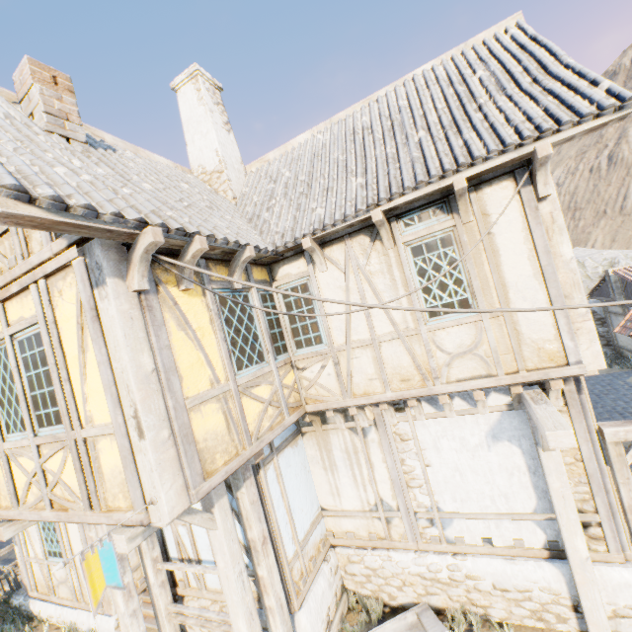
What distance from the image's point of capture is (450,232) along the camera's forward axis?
15.4ft

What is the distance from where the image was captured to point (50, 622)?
7965 mm

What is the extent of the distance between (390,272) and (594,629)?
587cm

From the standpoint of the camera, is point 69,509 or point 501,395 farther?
point 501,395

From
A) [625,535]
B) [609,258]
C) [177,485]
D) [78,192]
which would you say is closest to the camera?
[78,192]

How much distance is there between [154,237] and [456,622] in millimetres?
7578

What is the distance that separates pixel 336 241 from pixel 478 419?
12.6 ft

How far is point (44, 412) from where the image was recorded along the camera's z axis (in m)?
3.95

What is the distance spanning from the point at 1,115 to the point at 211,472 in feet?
16.8

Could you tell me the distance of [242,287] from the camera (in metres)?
5.15

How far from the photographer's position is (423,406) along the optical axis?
18.6 ft

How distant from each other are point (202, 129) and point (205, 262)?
498cm

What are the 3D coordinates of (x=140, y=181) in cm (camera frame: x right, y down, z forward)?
(-262, -201, 472)

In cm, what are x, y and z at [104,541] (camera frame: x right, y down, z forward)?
(-186, 198, 277)

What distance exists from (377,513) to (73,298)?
20.4 ft

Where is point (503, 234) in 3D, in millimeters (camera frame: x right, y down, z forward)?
(2626, -1143, 4434)

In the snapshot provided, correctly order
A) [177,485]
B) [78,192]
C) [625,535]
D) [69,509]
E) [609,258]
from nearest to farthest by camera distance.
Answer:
[78,192], [177,485], [69,509], [625,535], [609,258]

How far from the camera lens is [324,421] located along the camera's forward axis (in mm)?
6496

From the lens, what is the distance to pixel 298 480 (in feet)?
20.6

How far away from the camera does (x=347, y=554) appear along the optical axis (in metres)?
6.34

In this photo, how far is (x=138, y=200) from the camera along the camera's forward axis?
3719mm

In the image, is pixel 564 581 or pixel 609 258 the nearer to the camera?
pixel 564 581
